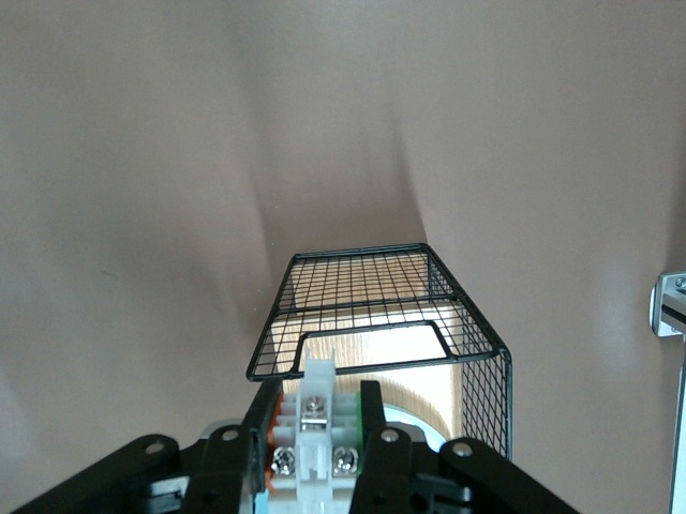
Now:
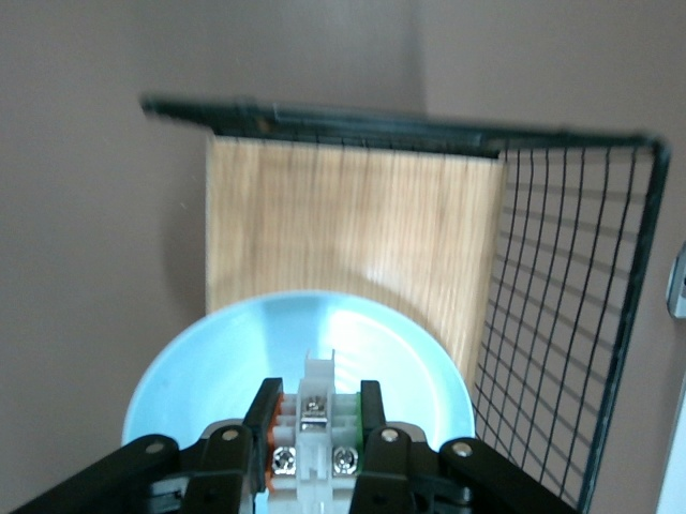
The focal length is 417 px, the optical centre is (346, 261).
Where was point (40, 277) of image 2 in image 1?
[169, 369]
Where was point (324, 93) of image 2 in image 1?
[341, 218]
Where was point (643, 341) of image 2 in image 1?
[633, 356]
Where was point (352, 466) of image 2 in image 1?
moved
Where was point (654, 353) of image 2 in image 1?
[645, 365]
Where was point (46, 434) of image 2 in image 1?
hidden
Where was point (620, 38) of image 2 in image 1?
[569, 132]
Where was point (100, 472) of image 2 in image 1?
on the gripper
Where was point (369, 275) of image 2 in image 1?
[380, 382]
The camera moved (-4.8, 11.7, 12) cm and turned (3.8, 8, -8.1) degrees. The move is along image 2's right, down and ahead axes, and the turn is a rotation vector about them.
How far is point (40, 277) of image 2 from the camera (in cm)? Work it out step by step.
Same point in image 1: (169, 369)
Lens distortion: small
Without the rotation = (169, 369) rotated by (-3.8, -8, 8.1) degrees = (74, 376)
Shift in y = 376 - 277 = 99 px
Pixels from centre = 376 - 261 = 115 px
Depth = (focal length × move down - pixels from centre × move ahead) / shift = (417 × 11.7 - 115 × 12) / 99 = (4878.9 - 1380) / 99 = 3498.9 / 99 = 35.3 cm
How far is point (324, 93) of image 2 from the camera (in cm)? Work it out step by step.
Same point in image 1: (341, 218)
Lens distortion: small
Without the rotation = (341, 218) rotated by (-3.8, -8, 8.1) degrees = (287, 241)
Shift in y = 241 - 93 = 148 px
Pixels from centre = 241 - 261 = -20 px
Depth = (focal length × move down - pixels from centre × move ahead) / shift = (417 × 11.7 - (-20) × 12) / 148 = (4878.9 - (-240)) / 148 = 5118.9 / 148 = 34.6 cm
